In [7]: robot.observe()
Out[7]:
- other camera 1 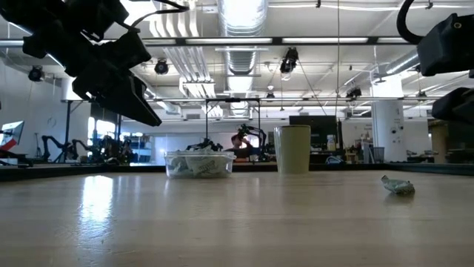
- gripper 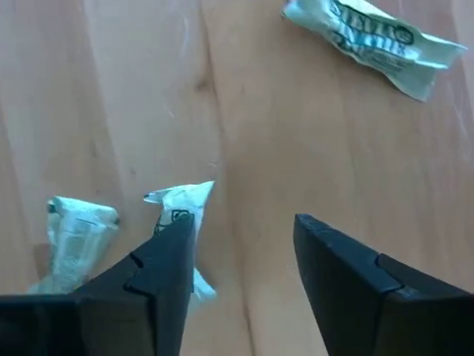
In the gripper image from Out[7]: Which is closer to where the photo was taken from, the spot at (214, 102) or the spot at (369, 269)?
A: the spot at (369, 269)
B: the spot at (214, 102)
A
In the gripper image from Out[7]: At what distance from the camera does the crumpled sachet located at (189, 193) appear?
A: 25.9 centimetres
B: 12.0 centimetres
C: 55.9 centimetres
B
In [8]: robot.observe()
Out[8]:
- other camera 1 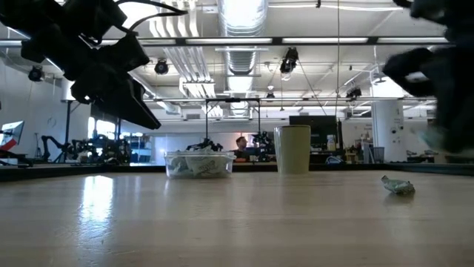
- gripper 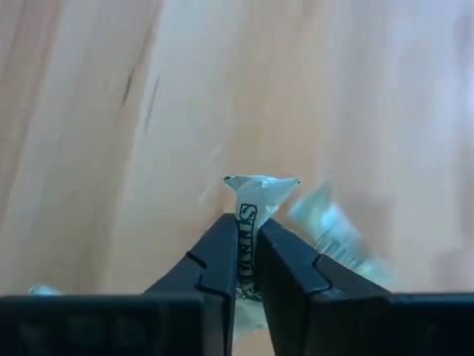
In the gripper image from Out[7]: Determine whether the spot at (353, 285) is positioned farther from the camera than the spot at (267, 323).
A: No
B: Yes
A
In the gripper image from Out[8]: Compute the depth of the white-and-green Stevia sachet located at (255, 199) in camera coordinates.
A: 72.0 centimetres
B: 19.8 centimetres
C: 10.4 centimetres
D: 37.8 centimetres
C
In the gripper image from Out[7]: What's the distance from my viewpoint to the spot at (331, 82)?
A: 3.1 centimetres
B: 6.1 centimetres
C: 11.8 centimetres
C
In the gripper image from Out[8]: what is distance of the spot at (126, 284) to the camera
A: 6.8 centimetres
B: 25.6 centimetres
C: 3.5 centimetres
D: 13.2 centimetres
D
